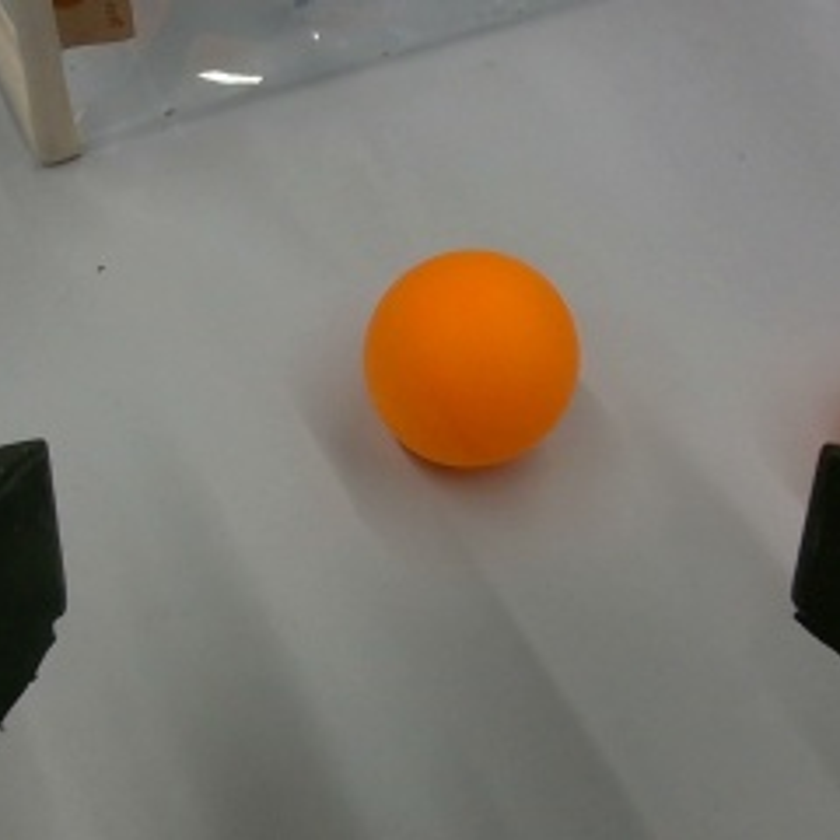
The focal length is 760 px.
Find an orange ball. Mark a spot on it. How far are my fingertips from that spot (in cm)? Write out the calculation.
Where the fingertips would meet: at (422, 463), depth ≈ 11.2 cm
Orange ball: at (470, 341), depth ≈ 12.6 cm
Ahead = object depth - fingertip depth = 12.6 - 11.2 = 1.4 cm
Right of the fingertips ≈ 0.9 cm
Down from the fingertips ≈ -1.9 cm
Straight-line distance = √(ahead² + right² + down²) = √(1.4² + 0.9² + (-1.9)²) = 2.5 cm
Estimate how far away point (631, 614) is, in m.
0.139
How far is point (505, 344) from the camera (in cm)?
12.6
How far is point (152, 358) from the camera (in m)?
0.162
